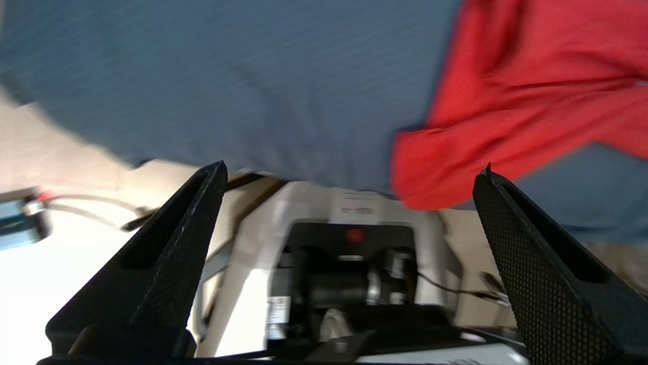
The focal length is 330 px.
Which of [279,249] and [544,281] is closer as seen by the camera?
[544,281]

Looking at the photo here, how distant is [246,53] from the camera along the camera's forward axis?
0.859 ft

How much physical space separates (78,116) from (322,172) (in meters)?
0.215

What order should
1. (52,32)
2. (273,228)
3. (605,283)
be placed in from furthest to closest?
(273,228) > (52,32) > (605,283)

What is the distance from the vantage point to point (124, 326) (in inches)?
2.50

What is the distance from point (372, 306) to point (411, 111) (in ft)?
0.991

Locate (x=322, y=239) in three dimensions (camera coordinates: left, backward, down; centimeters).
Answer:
(0.0, -62.9, 9.8)

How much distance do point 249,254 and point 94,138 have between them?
1.200 ft

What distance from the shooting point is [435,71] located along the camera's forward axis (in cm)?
27.7

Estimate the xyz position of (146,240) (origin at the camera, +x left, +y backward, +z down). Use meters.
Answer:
(0.045, -0.085, 0.013)

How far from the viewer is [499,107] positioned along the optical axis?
11.39 inches

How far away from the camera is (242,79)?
27.1 cm

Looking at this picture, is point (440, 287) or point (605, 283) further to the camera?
point (440, 287)

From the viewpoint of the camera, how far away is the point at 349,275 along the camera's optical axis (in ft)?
2.298

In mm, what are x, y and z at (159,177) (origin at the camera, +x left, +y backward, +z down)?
(384, -781, -25)

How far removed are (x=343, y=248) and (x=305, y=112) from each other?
1.321 feet

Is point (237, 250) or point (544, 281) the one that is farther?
point (237, 250)

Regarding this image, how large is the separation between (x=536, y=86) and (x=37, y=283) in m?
1.043

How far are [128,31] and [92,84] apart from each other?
0.165 ft

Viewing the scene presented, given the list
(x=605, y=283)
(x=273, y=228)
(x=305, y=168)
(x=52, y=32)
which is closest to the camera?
(x=605, y=283)

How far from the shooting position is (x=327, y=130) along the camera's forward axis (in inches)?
11.66

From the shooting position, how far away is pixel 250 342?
2.081 ft

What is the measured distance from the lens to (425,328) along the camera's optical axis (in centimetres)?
39.6
